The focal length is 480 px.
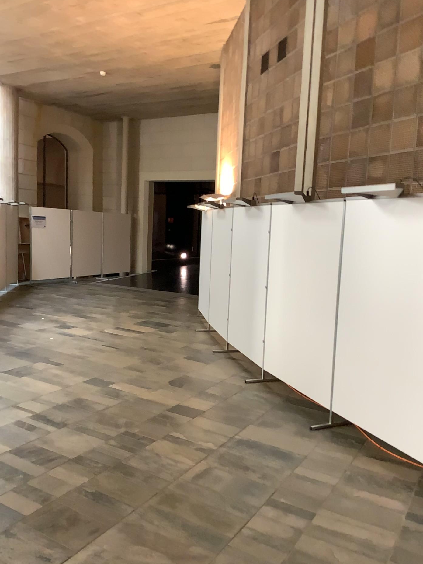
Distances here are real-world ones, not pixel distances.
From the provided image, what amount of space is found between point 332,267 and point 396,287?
73 cm

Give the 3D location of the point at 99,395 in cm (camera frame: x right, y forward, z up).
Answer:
(-106, 462, -107)

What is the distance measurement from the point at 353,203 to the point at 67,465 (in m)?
2.90

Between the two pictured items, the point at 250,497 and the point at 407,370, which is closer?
the point at 250,497

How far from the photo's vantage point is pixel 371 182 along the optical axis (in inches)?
160

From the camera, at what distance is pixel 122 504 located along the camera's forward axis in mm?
2910

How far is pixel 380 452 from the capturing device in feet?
12.0

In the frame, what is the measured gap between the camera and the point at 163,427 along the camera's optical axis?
400 centimetres

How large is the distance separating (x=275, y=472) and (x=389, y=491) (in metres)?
0.74

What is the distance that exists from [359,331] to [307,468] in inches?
44.3

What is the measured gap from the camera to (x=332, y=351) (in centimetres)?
417

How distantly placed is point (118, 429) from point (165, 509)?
1148 millimetres

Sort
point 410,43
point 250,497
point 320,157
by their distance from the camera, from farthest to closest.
point 320,157 → point 410,43 → point 250,497

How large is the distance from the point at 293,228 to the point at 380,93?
141 centimetres

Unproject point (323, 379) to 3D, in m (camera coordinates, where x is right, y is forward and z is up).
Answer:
(0.99, 4.30, -0.86)

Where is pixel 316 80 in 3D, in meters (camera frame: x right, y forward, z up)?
(1.04, 4.74, 1.99)

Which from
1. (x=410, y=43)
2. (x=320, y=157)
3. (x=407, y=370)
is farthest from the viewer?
(x=320, y=157)

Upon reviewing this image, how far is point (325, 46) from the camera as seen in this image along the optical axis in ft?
15.2

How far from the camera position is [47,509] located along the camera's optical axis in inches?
111

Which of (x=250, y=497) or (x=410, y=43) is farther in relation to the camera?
(x=410, y=43)

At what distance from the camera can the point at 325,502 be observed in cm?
302

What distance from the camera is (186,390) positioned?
4876mm
